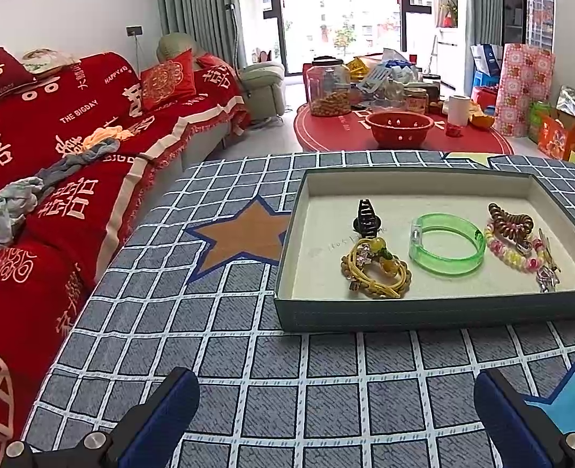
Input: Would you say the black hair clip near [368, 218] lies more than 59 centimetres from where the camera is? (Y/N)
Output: N.
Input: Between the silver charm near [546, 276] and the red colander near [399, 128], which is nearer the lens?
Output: The silver charm.
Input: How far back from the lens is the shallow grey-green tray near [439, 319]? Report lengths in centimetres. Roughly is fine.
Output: 21 centimetres.
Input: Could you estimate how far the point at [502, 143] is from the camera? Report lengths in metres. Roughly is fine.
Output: 0.83 metres.
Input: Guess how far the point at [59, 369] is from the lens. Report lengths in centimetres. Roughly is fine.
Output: 23 centimetres.
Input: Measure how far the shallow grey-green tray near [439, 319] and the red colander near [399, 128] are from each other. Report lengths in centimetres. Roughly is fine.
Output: 64 centimetres.
